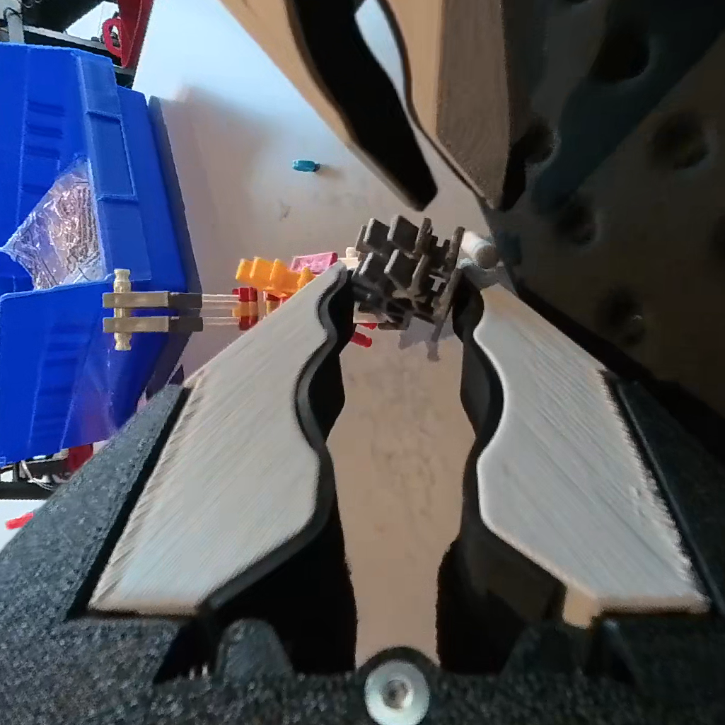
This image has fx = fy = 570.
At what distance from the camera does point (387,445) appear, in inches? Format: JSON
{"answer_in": 8.1}
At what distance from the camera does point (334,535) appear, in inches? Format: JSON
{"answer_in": 3.2}
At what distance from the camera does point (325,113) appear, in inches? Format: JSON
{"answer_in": 4.4}
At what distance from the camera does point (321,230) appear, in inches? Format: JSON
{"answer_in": 9.4}
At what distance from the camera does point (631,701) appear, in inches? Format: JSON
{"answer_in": 2.0}
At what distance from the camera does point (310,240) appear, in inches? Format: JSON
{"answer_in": 9.7}
